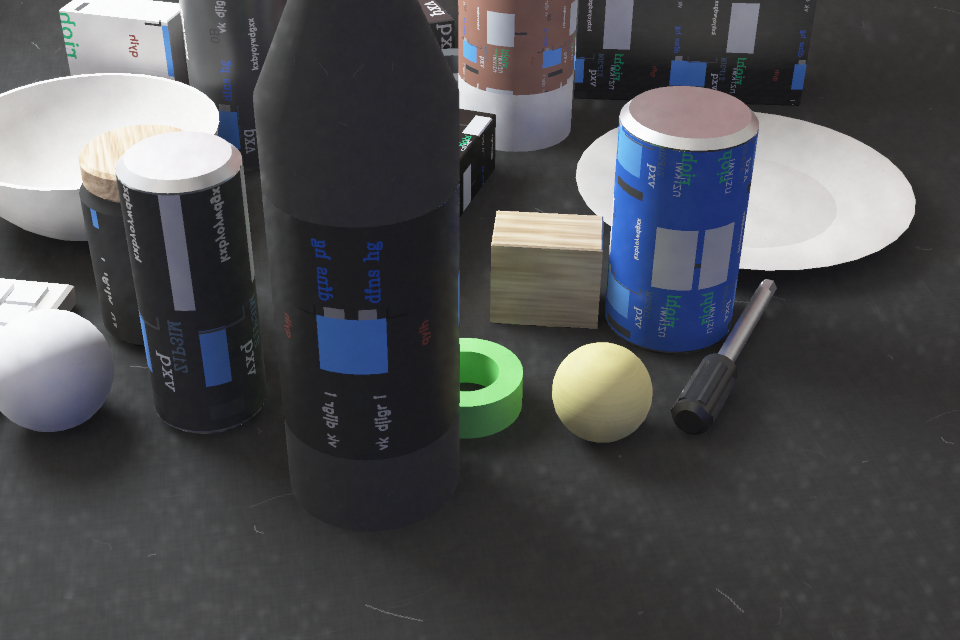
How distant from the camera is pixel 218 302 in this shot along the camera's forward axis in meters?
0.566

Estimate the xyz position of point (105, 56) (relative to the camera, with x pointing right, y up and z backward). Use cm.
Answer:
(-23.5, 16.5, -81.4)

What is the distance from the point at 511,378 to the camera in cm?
61.3

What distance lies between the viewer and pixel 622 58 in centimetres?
89.7

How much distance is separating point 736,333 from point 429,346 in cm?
20.5

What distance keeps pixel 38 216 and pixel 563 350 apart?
292 millimetres

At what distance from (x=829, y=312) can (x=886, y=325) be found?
0.030m

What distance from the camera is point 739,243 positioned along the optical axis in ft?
2.098

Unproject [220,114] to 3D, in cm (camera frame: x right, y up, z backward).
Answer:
(-15.9, 12.6, -79.7)

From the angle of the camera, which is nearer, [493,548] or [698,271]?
[493,548]

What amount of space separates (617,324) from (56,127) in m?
0.380

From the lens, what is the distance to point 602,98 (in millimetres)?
914

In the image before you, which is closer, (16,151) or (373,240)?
(373,240)

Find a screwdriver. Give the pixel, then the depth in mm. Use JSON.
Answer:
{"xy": [718, 370], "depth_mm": 618}

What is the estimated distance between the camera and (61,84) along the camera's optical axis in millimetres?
802

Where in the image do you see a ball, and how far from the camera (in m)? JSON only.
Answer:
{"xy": [602, 392], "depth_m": 0.575}

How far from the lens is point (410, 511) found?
55.4 cm

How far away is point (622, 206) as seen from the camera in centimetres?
63.1

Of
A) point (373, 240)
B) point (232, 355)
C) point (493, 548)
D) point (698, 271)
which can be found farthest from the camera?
point (698, 271)
